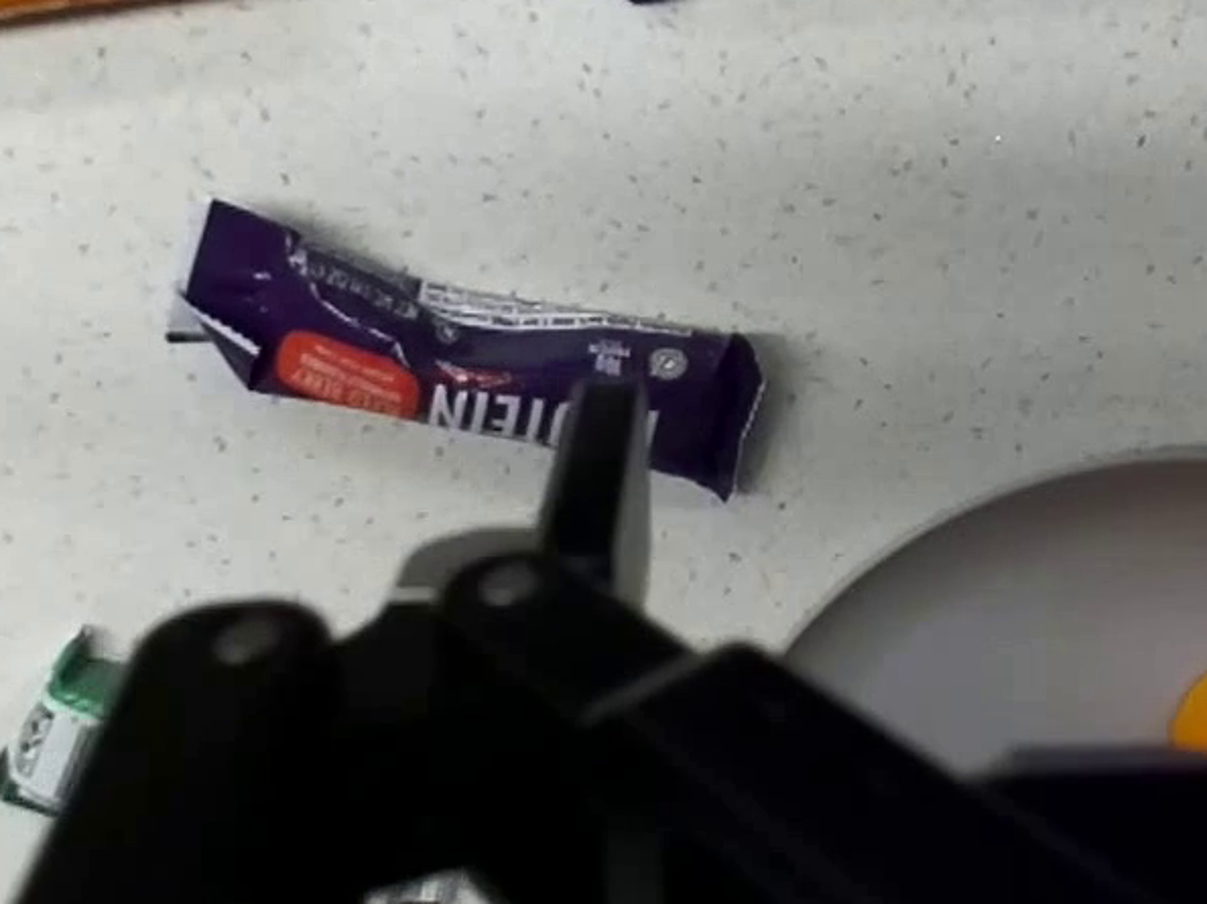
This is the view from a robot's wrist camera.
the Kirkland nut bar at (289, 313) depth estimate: 36 cm.
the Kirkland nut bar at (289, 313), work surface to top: 3 cm.
